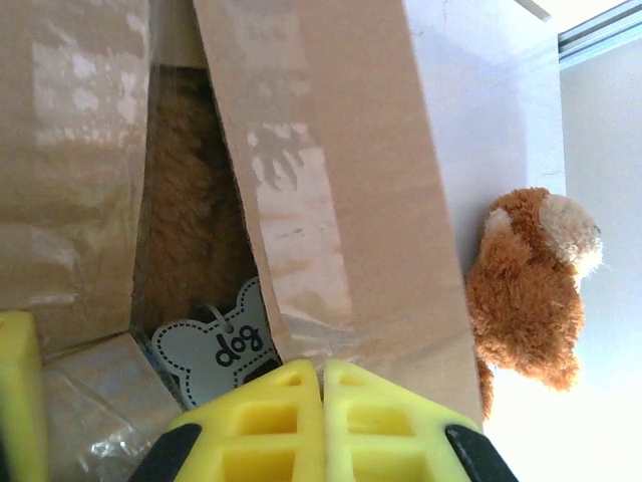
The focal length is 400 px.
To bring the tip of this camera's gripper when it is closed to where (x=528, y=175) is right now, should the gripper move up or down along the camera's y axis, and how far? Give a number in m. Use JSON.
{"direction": "up", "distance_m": 0.113}

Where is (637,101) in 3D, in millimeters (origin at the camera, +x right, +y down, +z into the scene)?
(431, -188, 529)

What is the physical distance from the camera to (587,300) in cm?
55.5

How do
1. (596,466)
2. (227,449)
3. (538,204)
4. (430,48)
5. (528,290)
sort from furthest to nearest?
(596,466), (430,48), (538,204), (528,290), (227,449)

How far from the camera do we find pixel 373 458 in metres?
0.06

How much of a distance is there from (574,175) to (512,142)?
0.20m

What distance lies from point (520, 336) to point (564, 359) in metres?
0.03

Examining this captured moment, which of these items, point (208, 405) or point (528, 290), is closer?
point (208, 405)

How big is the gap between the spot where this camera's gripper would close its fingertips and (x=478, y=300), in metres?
0.28

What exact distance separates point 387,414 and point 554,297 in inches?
12.00

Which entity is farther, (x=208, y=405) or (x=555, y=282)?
(x=555, y=282)

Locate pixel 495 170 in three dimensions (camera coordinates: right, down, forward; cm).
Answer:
(19.4, -7.8, 43.3)

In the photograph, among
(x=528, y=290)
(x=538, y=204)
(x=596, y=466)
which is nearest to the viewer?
(x=528, y=290)

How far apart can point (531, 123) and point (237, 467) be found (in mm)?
541

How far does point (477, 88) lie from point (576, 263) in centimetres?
21.5

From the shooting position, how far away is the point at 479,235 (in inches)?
16.04

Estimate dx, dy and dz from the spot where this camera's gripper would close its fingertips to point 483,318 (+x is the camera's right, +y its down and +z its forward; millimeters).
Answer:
(135, 31, 232)

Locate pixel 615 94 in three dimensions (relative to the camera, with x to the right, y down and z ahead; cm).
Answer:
(41.9, -20.6, 55.1)

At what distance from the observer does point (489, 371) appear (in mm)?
368

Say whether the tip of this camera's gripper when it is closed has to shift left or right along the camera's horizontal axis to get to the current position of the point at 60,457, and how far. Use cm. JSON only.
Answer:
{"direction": "left", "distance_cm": 5.2}

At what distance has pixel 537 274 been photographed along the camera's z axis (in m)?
0.33

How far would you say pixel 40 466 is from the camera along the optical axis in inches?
2.50

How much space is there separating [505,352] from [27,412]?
327 millimetres

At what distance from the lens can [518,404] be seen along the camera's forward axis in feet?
1.38

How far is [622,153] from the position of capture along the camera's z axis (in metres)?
0.54

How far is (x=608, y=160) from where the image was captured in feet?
1.81

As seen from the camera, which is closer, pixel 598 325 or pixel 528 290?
pixel 528 290
